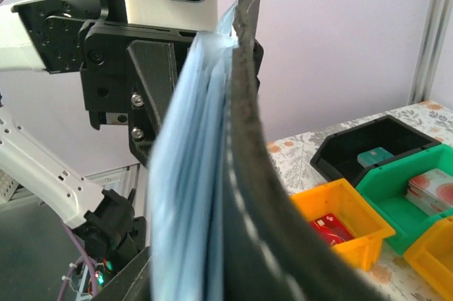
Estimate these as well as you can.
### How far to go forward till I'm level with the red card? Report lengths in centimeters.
31 cm

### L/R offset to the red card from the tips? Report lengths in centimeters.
Right 19 cm

